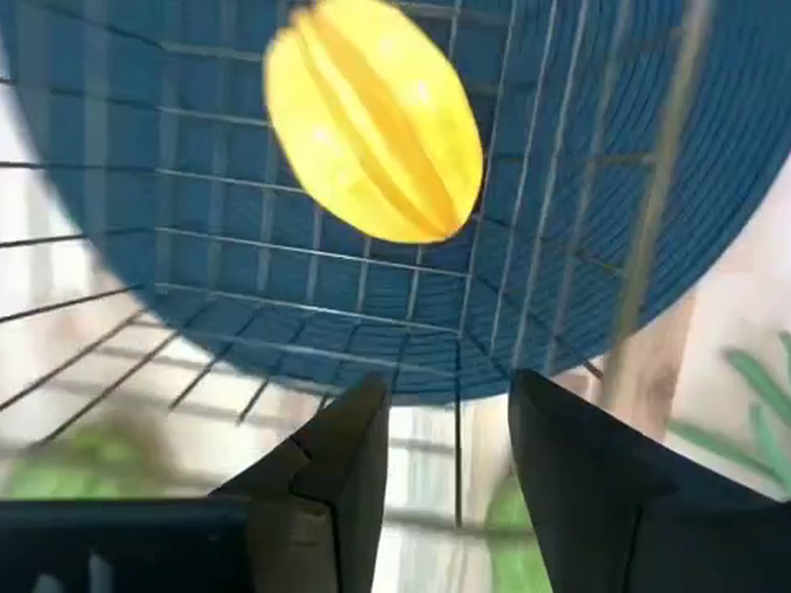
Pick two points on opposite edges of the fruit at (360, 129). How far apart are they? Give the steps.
True span ~ 6.9 cm
Edge pixels: (289, 162), (462, 84)
Span in the image = sqrt((462 - 289)**2 + (162 - 84)**2) = 190 px
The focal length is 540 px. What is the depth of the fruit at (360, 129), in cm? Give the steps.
Depth = focal length * true span / span in the image = 540 * 6.9 / 190 = 19.6 cm
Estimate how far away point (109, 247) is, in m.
0.280
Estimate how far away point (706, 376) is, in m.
0.267
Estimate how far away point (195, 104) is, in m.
0.258
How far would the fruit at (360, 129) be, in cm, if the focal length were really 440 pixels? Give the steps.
Depth = focal length * true span / span in the image = 440 * 6.9 / 190 = 16.0 cm
